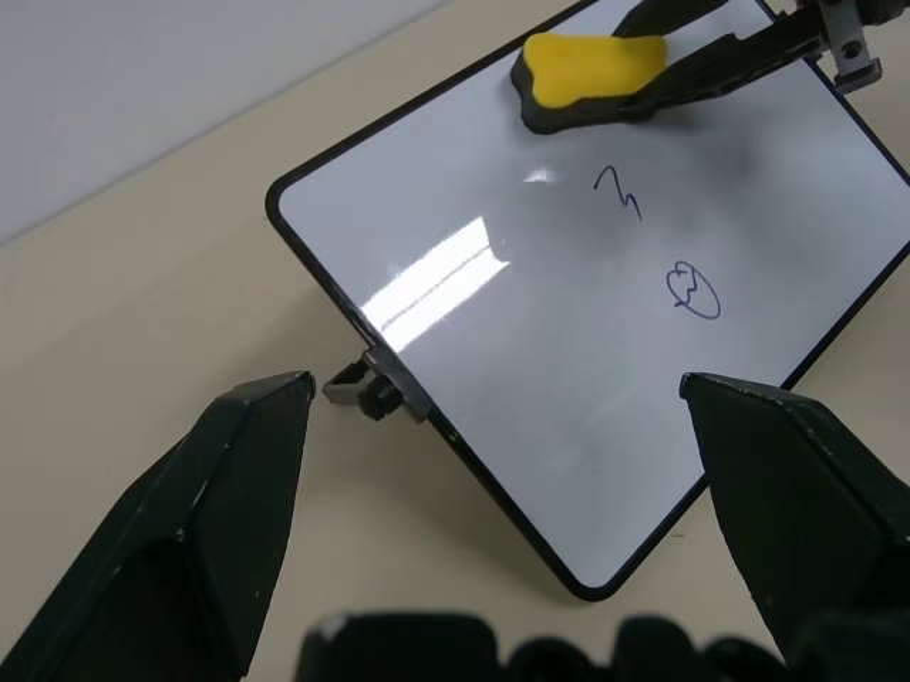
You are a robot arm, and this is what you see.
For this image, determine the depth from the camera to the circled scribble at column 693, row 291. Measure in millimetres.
243mm

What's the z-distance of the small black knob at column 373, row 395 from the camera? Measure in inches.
7.7in

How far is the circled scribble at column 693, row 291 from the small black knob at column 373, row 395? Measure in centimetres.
14.6cm

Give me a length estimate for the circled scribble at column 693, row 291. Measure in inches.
1.2in

